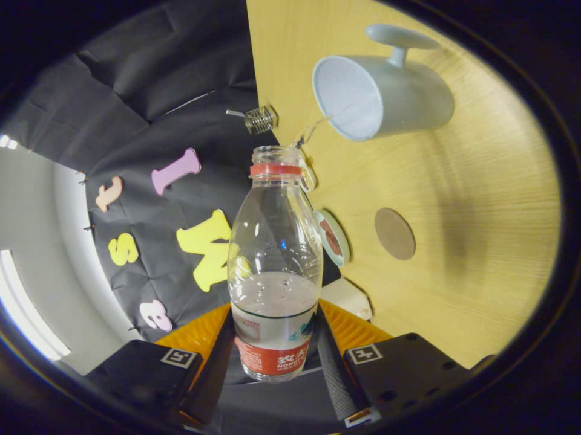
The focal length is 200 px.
(1) Which one's further back, the bottle near (275,266) or the coaster near (394,234)?
Solution: coaster
(2) Please determine whether pixel (270,96) is closer to the camera than pixel (245,270). Write 1 for yes and 0 for no.
Solution: 0
(3) what is distance of pixel (177,186) to the camera
Use inches. No need to be exact. Digits only.
Solution: 30
(4) Range to pixel (300,85)? Use inches. No need to be exact. Digits only.
Solution: 12
(5) Looking from the camera, how much further away is pixel (355,221) than pixel (312,228)? Use inches. No need to be exact. Digits only.
Solution: 12
